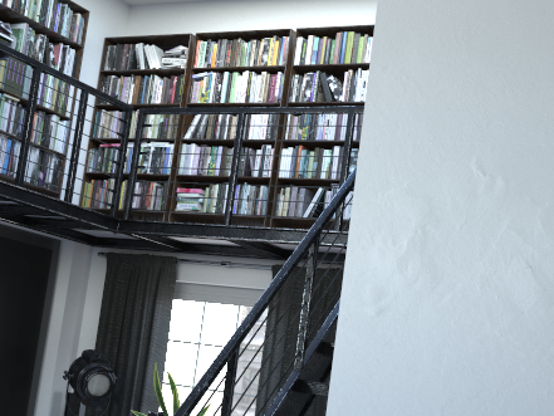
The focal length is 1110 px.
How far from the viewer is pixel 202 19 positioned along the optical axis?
30.1 ft

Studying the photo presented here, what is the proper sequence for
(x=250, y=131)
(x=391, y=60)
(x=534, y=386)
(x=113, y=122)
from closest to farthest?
(x=534, y=386) < (x=391, y=60) < (x=250, y=131) < (x=113, y=122)

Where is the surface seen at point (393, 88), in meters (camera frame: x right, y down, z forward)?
(0.32, -0.32, 3.05)

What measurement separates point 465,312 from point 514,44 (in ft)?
2.31

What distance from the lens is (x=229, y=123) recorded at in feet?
28.0

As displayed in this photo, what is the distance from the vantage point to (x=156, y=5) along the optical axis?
9433mm

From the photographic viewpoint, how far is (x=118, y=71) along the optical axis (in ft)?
29.9

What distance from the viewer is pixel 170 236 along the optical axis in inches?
335

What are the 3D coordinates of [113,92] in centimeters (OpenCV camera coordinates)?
(-134, -95, 912)

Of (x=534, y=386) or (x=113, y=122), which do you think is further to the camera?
(x=113, y=122)

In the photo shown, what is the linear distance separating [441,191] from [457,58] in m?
0.36

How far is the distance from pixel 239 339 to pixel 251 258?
434cm

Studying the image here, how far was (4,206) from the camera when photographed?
783 cm

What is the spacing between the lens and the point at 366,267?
2978 millimetres

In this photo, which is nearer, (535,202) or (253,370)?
(535,202)

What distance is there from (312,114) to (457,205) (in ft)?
17.6

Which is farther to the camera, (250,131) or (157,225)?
(250,131)

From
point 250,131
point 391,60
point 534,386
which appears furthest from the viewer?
point 250,131

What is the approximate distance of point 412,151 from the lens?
118 inches

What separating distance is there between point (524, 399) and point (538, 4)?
39.7 inches

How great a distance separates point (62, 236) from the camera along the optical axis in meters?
8.79

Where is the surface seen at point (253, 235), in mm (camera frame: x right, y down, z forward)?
(-161, 186, 7465)

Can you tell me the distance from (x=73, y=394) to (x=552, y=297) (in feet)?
19.7
